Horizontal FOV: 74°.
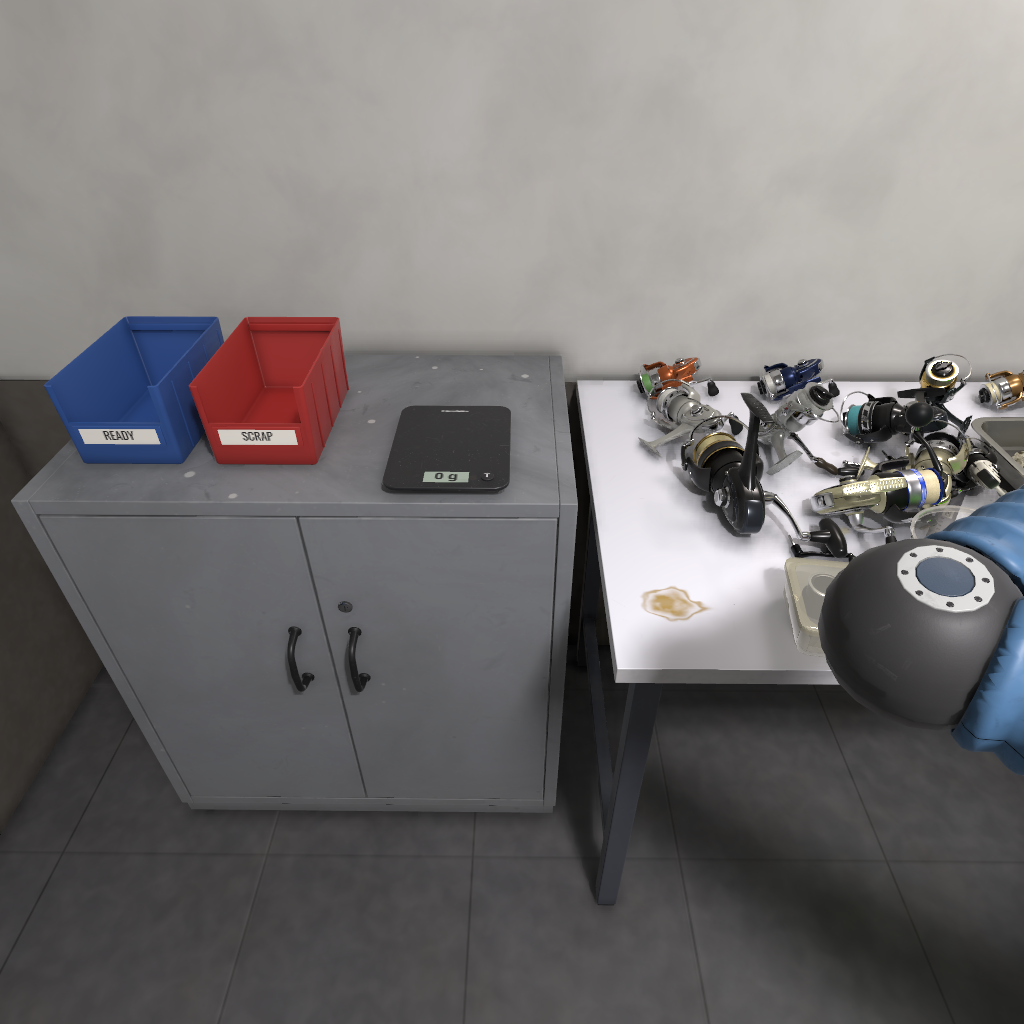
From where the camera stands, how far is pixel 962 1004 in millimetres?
1130

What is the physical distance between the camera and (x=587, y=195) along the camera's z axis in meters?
1.090

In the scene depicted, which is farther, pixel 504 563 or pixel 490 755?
pixel 490 755

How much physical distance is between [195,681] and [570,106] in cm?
108.2

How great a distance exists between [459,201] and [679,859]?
1262 millimetres

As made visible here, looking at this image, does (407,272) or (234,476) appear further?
(407,272)

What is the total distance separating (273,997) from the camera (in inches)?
44.82

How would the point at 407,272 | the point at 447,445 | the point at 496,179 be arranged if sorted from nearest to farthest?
the point at 447,445 < the point at 496,179 < the point at 407,272

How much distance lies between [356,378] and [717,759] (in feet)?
3.604

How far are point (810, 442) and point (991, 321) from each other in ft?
1.464

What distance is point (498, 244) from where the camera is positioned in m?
1.138

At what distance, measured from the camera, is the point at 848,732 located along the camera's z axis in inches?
60.60

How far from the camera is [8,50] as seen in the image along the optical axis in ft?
3.210

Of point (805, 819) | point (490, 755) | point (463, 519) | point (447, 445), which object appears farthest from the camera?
point (805, 819)

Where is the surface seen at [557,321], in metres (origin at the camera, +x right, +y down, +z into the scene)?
(0.082, -0.342, 1.219)

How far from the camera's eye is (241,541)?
93.8 centimetres

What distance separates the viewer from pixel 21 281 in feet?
3.887

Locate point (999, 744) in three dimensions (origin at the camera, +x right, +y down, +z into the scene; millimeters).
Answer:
(268, 128, 374)

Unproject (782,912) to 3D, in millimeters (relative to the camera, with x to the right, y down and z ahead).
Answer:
(494, 731, 1242)

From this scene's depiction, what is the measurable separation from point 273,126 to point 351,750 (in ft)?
3.435

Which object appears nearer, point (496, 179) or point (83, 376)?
point (83, 376)

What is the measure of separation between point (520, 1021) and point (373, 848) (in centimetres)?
40.1

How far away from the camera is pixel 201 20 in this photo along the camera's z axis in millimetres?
954
